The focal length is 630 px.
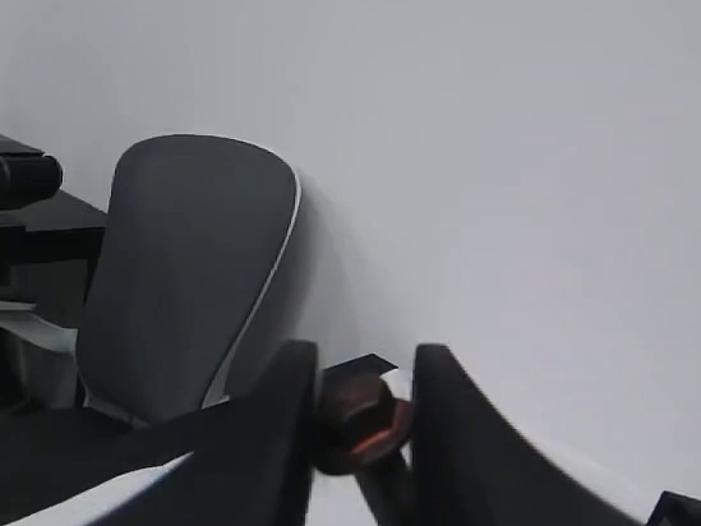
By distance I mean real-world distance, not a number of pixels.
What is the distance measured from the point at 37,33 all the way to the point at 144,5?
0.472 metres

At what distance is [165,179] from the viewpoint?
108.4cm

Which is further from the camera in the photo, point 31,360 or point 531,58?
point 31,360

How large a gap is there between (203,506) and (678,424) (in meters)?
0.684

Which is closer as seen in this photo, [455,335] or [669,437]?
[669,437]

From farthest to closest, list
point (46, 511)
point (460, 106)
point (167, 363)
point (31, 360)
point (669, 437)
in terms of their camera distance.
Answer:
1. point (31, 360)
2. point (167, 363)
3. point (460, 106)
4. point (669, 437)
5. point (46, 511)

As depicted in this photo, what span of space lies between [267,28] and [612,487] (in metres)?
0.773

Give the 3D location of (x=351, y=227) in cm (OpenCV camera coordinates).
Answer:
(0.2, -5.1, 90.9)

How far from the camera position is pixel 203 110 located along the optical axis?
43.27 inches

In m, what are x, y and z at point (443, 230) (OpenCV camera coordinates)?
(0.119, -0.042, 0.799)

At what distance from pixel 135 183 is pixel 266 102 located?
12.04 inches

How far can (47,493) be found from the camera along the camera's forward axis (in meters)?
0.552

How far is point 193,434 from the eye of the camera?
663 mm

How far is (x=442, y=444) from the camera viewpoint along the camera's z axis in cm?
9.1

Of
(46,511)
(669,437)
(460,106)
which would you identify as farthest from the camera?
(460,106)

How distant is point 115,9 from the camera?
124.7 centimetres

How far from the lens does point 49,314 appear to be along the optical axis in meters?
1.212

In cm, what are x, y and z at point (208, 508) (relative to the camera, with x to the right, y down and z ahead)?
(-1.5, 2.5, 6.8)

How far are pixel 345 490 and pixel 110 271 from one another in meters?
0.709

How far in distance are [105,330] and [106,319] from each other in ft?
0.060

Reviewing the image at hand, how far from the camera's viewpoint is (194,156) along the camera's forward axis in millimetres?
1062

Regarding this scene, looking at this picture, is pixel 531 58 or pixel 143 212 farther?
pixel 143 212

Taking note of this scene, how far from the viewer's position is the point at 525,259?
0.730m
